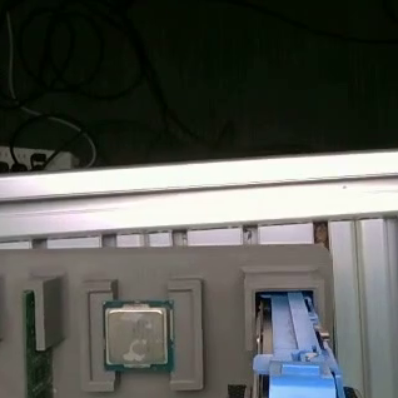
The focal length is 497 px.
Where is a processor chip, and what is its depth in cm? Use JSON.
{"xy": [137, 337], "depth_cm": 26.3}
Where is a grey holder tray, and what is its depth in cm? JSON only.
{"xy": [204, 267], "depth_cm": 27.6}
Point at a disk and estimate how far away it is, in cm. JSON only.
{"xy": [290, 342], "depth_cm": 17.4}
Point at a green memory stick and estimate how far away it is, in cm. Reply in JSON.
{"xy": [31, 384], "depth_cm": 25.5}
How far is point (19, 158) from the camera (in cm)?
107.5
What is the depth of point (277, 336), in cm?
18.0
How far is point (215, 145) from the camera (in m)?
1.116
